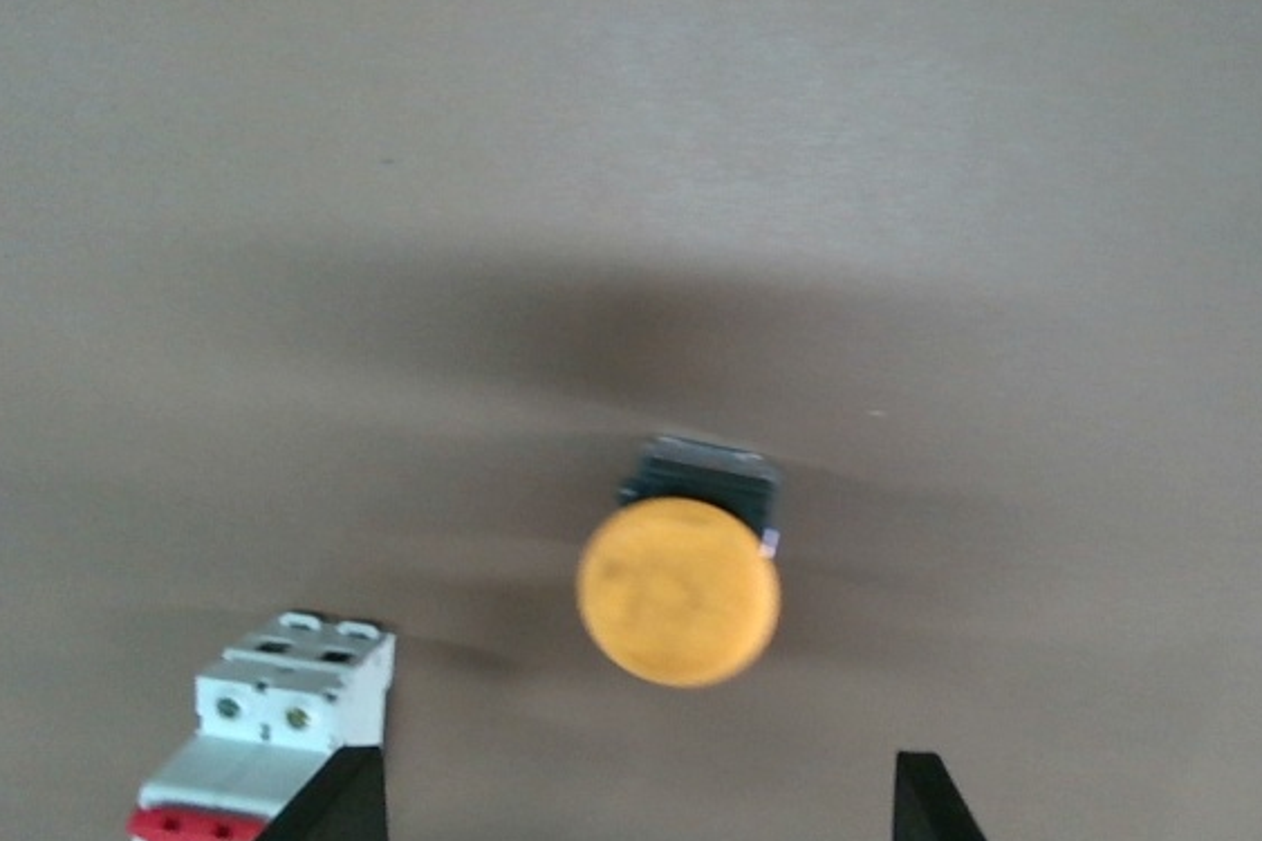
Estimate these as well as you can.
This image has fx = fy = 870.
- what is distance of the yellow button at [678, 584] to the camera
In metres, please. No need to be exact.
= 0.17
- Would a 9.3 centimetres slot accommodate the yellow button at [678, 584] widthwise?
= yes
